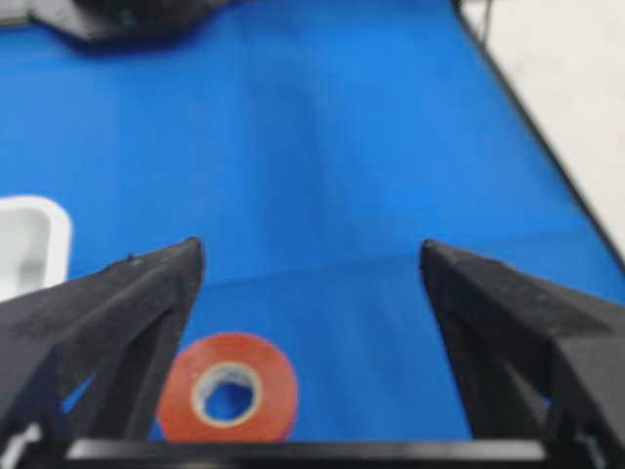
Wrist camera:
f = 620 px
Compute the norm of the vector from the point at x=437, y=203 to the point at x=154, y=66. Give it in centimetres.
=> about 28 centimetres
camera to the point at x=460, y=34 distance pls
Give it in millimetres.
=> about 585 millimetres
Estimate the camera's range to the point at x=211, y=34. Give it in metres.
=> about 0.58 metres
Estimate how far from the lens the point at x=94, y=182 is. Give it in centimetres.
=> about 46 centimetres
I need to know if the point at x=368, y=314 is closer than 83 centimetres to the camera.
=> yes
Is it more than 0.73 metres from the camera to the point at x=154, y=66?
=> no
